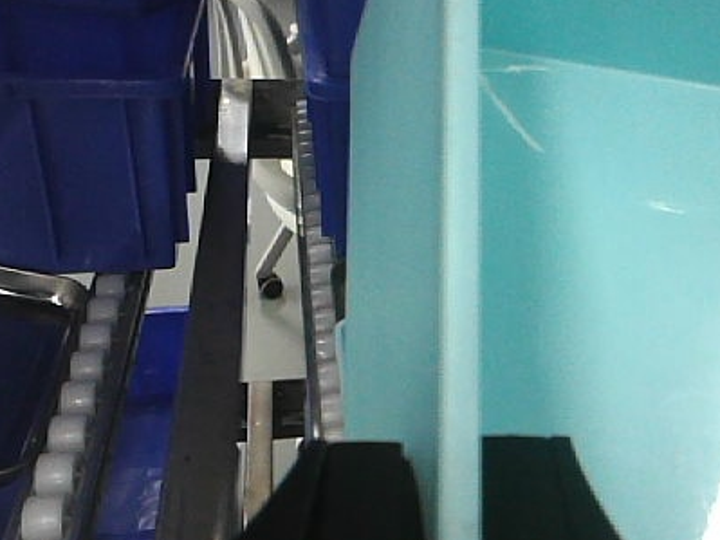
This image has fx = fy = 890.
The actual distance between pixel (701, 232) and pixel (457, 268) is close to 132 mm.
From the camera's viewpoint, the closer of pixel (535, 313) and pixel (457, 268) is pixel (457, 268).
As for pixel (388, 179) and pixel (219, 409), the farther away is pixel (219, 409).
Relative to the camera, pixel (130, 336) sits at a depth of 727 mm.
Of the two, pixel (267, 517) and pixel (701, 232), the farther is pixel (701, 232).
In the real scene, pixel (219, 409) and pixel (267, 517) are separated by 483 mm, point to point.
